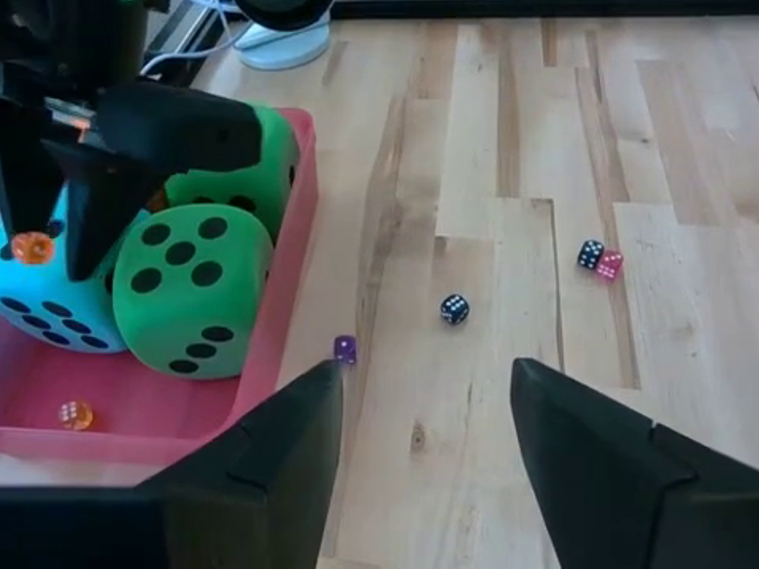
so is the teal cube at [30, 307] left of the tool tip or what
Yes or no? Yes
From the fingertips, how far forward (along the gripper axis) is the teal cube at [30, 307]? Around 17.4 cm
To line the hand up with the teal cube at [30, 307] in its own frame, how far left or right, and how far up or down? Left 21.3 cm, then down 5.5 cm
